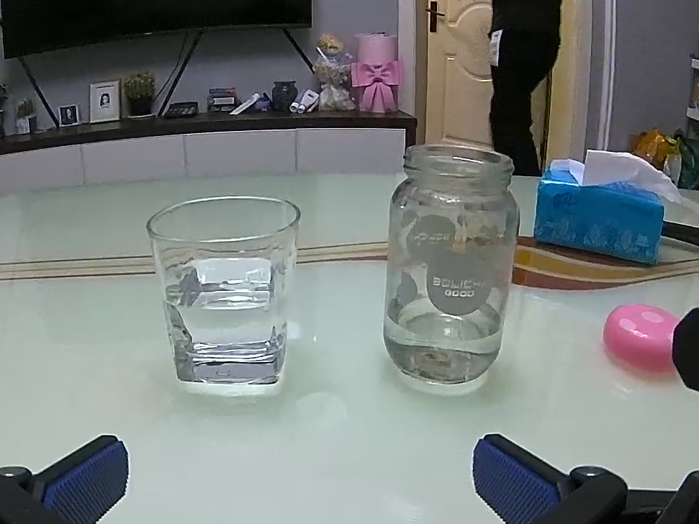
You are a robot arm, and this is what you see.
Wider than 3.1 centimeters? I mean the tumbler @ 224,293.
yep
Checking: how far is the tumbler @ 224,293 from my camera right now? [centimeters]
25.4 centimeters
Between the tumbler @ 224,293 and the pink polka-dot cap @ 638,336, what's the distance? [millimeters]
246 millimeters
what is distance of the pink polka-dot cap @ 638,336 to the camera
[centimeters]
28.3 centimeters
